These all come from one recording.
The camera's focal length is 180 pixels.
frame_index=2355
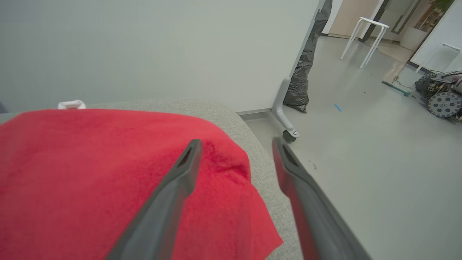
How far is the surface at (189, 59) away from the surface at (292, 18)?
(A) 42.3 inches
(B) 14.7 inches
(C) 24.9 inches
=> B
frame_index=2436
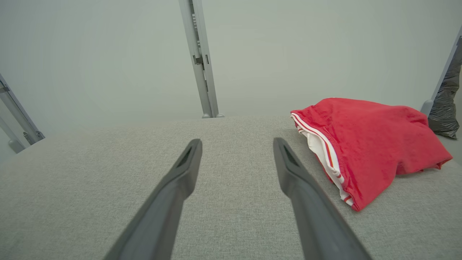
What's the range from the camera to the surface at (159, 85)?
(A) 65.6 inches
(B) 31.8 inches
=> B
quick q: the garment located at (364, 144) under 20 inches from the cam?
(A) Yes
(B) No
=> A
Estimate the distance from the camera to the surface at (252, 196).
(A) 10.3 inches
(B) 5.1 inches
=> A
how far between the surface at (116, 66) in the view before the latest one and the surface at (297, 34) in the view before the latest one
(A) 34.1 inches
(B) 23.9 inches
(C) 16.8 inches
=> B
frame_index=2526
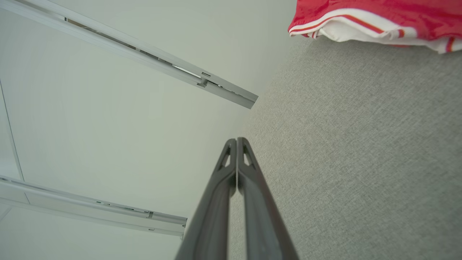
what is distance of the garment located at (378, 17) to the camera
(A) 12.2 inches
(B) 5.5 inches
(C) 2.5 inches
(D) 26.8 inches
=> B
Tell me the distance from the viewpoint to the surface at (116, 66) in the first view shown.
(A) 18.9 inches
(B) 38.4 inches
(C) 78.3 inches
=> A
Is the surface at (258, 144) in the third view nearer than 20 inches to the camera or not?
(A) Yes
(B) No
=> A
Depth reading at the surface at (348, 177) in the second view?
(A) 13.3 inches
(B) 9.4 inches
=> B
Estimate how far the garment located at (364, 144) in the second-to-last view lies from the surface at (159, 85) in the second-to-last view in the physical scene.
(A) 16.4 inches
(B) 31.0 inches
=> B
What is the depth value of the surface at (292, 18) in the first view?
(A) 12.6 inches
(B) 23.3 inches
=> B
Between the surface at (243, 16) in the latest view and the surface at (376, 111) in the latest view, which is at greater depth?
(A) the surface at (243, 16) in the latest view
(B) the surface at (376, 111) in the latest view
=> A
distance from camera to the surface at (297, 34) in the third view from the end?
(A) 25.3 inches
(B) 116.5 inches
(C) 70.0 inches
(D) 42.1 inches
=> A
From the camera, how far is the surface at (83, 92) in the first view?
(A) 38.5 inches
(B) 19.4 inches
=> B
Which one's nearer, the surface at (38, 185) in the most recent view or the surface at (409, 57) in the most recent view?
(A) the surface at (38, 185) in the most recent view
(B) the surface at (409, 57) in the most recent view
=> B
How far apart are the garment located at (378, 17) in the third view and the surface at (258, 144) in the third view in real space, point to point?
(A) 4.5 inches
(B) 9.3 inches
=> B
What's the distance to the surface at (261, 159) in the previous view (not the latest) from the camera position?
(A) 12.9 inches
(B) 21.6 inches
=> A
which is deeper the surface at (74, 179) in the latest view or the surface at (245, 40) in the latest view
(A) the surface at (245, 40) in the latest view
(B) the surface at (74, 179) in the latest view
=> B
